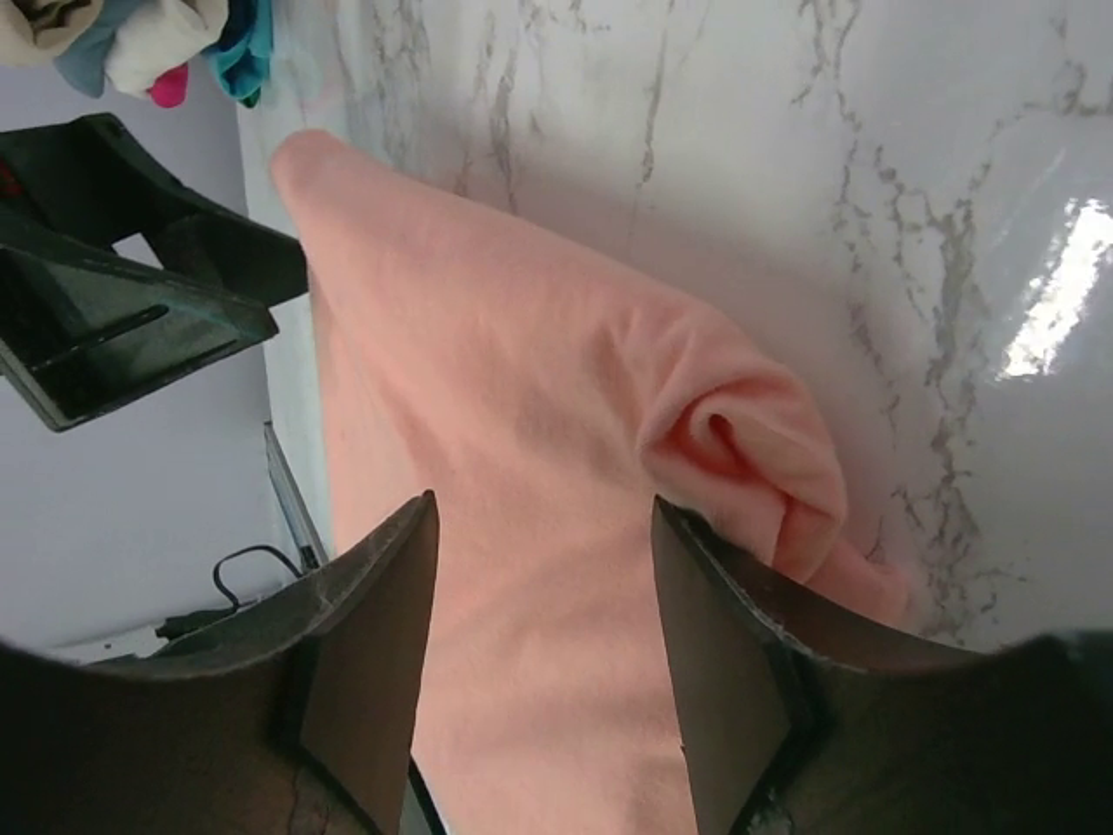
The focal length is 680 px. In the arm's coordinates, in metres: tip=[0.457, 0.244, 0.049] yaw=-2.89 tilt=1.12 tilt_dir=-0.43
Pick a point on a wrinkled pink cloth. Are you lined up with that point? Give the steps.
Wrinkled pink cloth: at (508, 373)
Spot straight below the gripper: (607, 497)
Gap right in the image ≈ -0.025 m
Gap up in the image ≈ 0.027 m
Image right, in the arm's axes = (cos(yaw), sin(yaw)) = (cos(-2.89), sin(-2.89)) = (-0.969, -0.249)
Image up, in the arm's axes = (-sin(yaw), cos(yaw)) = (0.249, -0.969)
Move = gap right × image right + gap up × image up = -0.025 × (-0.969, -0.249) + 0.027 × (0.249, -0.969) = (0.031, -0.020) m
Goal = tip + move = (0.457, 0.244) + (0.031, -0.020) = (0.488, 0.224) m
Length of the move = √(0.031² + (-0.020)²) = 0.037 m
Lined up (within 0.02 m)? 0.037 ≥ 0.02, so no
